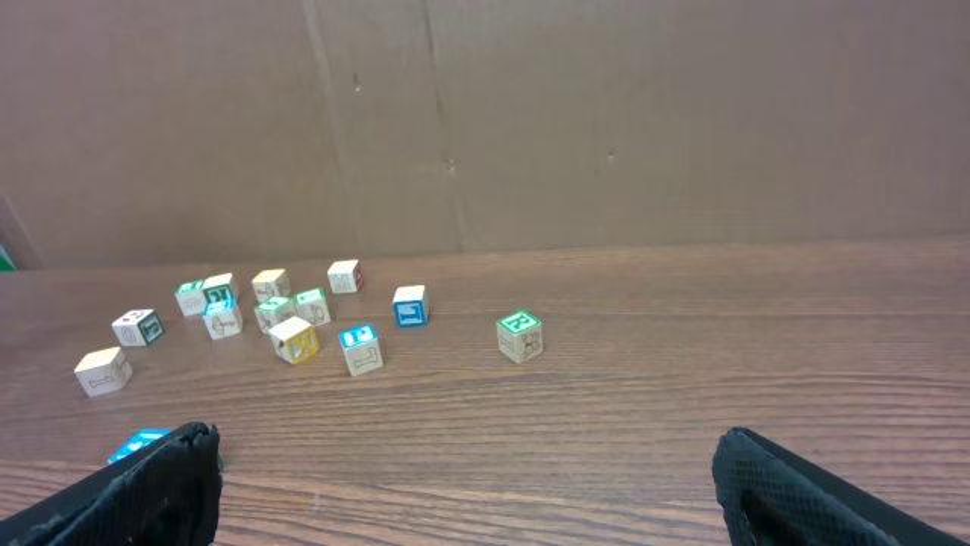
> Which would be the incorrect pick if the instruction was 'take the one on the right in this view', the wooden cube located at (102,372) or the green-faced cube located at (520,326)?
the wooden cube
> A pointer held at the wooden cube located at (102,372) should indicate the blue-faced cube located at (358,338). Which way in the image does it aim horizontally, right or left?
right
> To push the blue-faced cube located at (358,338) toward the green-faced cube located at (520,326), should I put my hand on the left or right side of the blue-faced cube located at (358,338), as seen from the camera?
left
